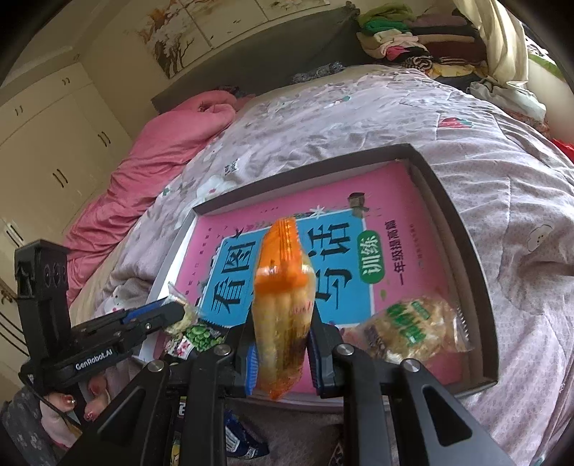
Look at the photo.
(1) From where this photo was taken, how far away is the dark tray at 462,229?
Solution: Roughly 110 millimetres.
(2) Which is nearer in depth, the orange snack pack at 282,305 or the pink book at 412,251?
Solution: The orange snack pack is closer.
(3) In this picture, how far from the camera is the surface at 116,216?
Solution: The depth is 545 millimetres.
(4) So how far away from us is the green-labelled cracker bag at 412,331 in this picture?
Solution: Roughly 87 millimetres.
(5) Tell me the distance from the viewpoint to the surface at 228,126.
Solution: 846 millimetres.
